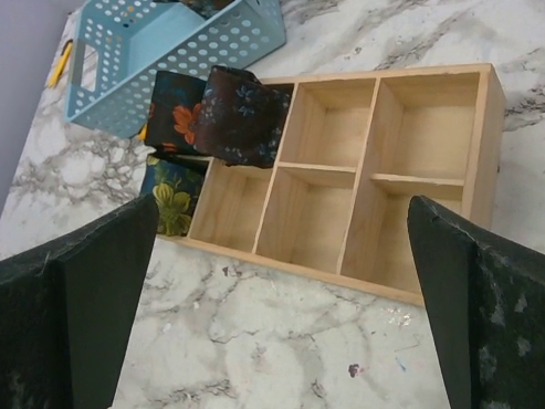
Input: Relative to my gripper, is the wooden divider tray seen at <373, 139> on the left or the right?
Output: right
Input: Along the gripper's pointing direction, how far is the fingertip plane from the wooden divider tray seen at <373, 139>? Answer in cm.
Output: 12.8
